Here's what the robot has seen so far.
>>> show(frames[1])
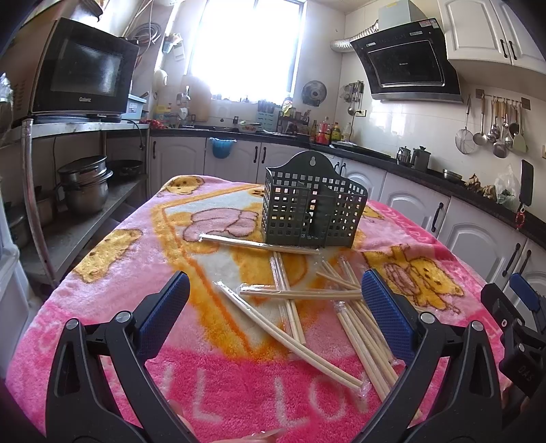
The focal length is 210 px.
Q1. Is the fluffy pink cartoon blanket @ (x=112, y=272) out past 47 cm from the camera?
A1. No

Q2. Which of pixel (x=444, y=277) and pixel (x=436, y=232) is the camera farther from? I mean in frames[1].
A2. Pixel (x=436, y=232)

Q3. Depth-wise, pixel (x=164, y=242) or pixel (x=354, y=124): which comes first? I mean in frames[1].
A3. Pixel (x=164, y=242)

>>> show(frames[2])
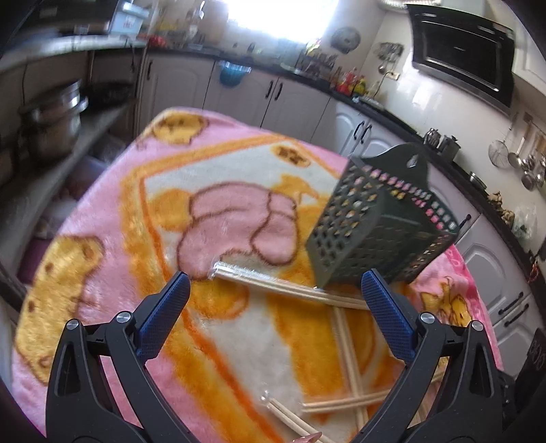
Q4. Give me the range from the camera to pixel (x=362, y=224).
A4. 15.9 cm

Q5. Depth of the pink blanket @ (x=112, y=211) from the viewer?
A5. 18.4 cm

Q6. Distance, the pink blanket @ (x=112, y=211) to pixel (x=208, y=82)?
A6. 115.7 cm

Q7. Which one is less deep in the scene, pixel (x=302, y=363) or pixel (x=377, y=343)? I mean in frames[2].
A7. Pixel (x=302, y=363)

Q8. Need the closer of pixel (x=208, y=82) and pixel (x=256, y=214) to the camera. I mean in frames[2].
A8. Pixel (x=256, y=214)

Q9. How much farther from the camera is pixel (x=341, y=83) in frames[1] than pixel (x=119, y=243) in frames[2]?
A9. 180.4 cm

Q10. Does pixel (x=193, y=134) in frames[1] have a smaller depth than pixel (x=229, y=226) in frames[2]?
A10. No

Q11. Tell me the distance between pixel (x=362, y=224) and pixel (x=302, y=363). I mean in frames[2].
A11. 12.6 cm

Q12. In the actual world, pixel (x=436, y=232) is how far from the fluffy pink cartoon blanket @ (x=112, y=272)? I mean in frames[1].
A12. 100.2 cm

